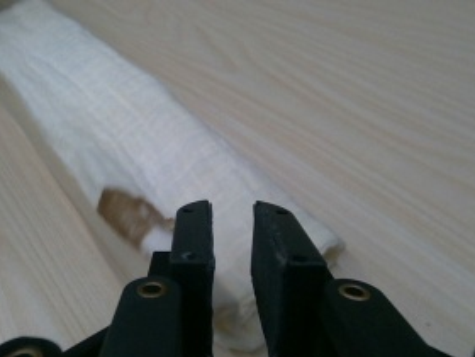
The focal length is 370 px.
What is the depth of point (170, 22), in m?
0.280
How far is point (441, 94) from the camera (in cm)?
20.7
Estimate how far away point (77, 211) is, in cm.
18.1
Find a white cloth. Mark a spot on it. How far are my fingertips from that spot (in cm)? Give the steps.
Where the fingertips would meet: at (223, 225), depth ≈ 11.2 cm
White cloth: at (131, 143), depth ≈ 18.7 cm
Ahead = object depth − fingertip depth = 18.7 − 11.2 = 7.5 cm
Right of the fingertips ≈ -4.1 cm
Down from the fingertips ≈ -3.7 cm
Straight-line distance = √(ahead² + right² + down²) = √(7.5² + (-4.1)² + (-3.7)²) = 9.3 cm
